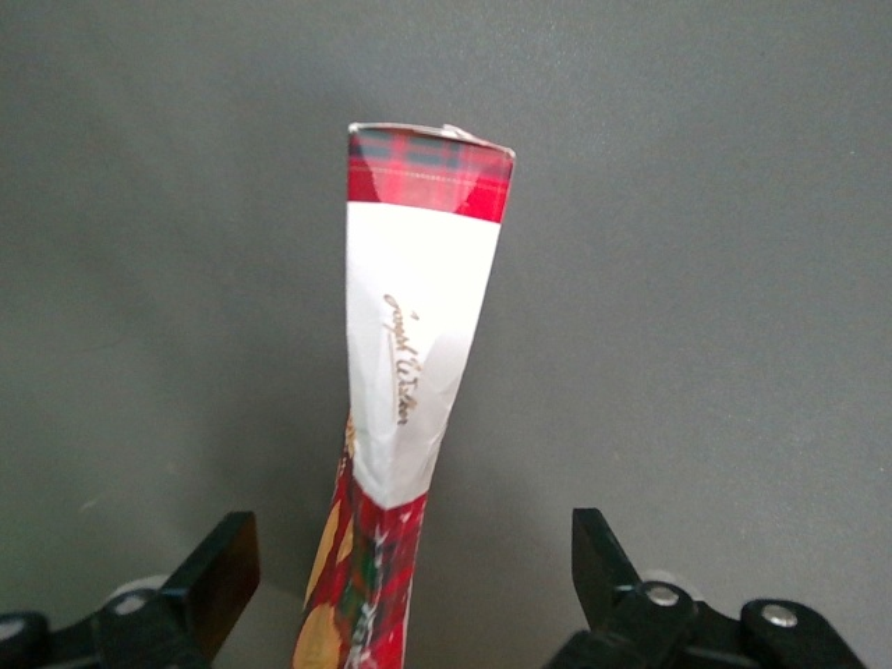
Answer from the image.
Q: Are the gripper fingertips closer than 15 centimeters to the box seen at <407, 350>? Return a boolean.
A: True
